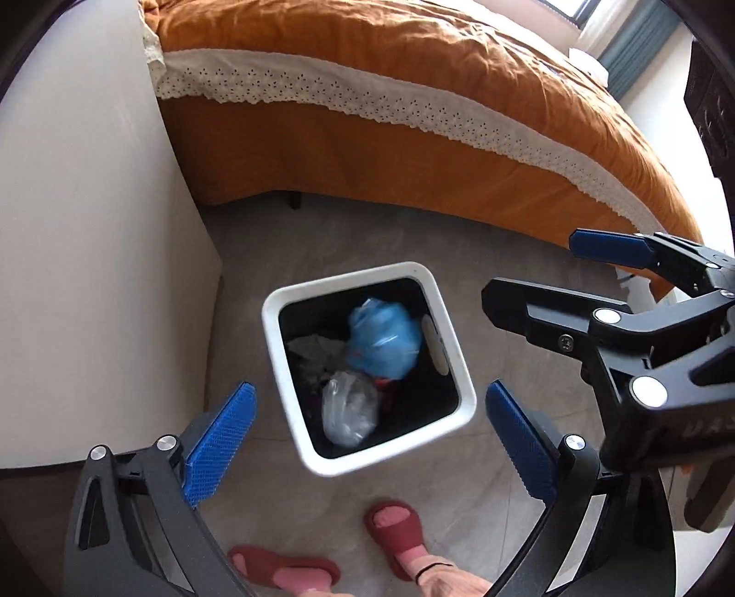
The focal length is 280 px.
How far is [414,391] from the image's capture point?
43.4 cm

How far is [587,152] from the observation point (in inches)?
13.65

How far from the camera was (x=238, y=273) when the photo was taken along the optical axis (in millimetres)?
594

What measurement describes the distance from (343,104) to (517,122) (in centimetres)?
27.4

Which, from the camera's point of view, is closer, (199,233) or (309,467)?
(309,467)

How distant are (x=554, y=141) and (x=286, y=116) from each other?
1.466 feet

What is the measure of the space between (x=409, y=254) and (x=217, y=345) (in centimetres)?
50.1

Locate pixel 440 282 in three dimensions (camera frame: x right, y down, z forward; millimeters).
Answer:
(181, -64, 696)

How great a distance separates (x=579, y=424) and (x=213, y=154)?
3.821 ft

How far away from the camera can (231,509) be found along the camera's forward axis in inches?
16.93

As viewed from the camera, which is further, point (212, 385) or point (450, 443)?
point (450, 443)

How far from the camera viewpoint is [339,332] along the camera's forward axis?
0.50 metres

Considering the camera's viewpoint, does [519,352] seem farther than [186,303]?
Yes

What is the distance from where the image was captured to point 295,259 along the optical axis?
63.4cm

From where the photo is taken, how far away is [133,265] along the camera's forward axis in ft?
0.67

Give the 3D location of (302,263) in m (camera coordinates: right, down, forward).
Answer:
(-0.150, -0.101, 0.635)

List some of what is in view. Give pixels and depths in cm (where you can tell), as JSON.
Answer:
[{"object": "blue snack bag", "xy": [384, 340], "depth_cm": 31.2}, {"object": "white cabinet", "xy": [92, 230]}, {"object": "white square trash bin", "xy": [441, 322], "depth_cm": 33.0}, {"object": "crumpled clear plastic bag", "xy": [349, 409]}]

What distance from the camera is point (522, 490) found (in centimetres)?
55.9
